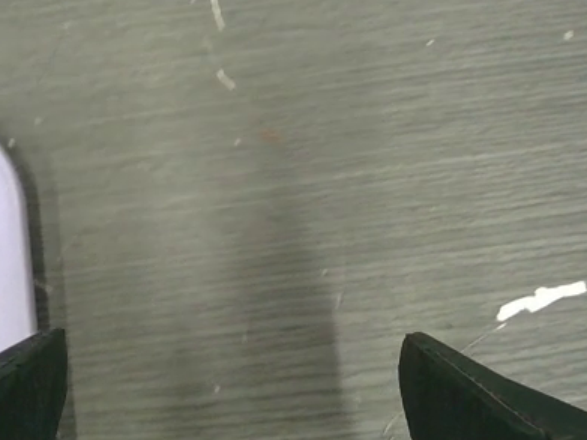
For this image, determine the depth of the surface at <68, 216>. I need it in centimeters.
Looks like 19.7 cm.

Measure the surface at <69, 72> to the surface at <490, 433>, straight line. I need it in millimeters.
Straight line: 177 mm.

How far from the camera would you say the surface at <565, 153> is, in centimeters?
21.1 cm.

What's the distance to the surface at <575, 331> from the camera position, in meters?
It's roughly 0.203 m from the lens.

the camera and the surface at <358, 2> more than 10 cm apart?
Yes.

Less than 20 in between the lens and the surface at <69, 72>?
Yes.

